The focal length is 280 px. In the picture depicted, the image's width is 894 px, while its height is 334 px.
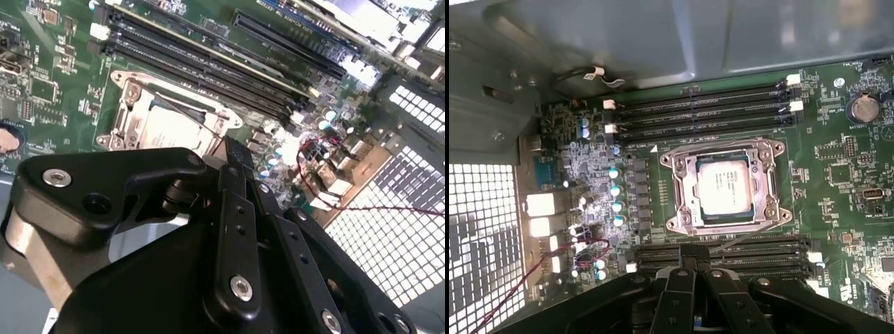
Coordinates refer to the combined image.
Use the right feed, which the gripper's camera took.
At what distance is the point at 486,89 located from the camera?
16.1cm

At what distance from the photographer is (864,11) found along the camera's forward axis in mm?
151

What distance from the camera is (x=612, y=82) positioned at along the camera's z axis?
218 millimetres

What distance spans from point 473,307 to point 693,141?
19.0 cm

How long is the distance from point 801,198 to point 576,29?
199mm

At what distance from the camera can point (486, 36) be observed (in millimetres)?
136

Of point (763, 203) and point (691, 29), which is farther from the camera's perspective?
point (763, 203)

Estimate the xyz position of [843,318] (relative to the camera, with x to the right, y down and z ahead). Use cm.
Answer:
(5.2, 4.5, 8.3)

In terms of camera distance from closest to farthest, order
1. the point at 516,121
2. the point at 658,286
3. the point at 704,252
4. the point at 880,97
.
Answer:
the point at 658,286, the point at 704,252, the point at 516,121, the point at 880,97

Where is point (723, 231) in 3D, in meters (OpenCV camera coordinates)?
(0.042, 0.051, 0.228)

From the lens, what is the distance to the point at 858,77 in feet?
0.704

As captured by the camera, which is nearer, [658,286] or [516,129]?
[658,286]

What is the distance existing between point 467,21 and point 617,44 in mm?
74

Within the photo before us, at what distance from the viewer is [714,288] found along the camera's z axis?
0.106 metres

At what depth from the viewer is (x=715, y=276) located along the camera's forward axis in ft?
0.392

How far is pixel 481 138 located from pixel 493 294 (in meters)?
0.106

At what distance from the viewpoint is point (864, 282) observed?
8.43 inches
